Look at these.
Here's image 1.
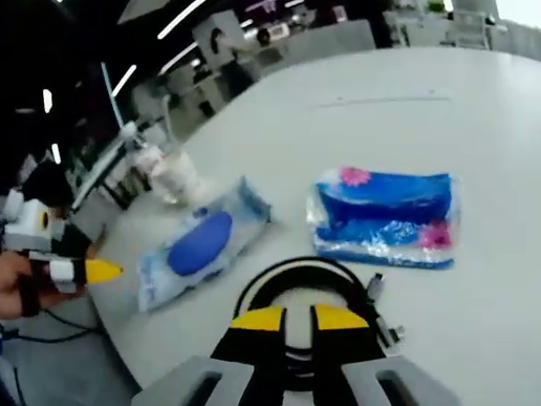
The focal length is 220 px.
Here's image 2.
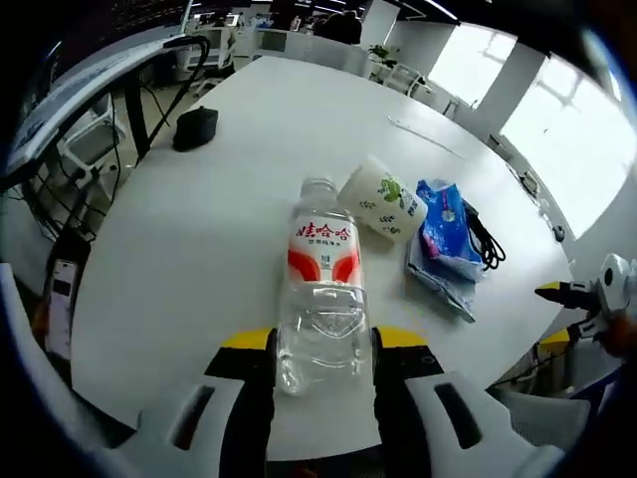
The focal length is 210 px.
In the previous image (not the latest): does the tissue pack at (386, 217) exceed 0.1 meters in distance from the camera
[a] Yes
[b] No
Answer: [a] Yes
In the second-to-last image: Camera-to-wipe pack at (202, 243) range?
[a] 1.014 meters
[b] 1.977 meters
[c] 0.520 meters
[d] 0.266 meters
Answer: [d] 0.266 meters
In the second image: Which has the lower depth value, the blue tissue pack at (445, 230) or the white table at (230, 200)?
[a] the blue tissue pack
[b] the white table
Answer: [b] the white table
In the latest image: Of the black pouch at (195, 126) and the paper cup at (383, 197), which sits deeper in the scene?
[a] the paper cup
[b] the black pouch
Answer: [b] the black pouch
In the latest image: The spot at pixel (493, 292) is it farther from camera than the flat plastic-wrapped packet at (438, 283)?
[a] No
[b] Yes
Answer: [b] Yes
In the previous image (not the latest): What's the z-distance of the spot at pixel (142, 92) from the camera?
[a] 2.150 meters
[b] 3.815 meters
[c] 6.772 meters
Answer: [b] 3.815 meters
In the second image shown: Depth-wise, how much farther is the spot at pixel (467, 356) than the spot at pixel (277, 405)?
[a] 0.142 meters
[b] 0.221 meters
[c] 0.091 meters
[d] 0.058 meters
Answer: [d] 0.058 meters
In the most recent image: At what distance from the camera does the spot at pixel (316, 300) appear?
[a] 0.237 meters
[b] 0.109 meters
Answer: [b] 0.109 meters
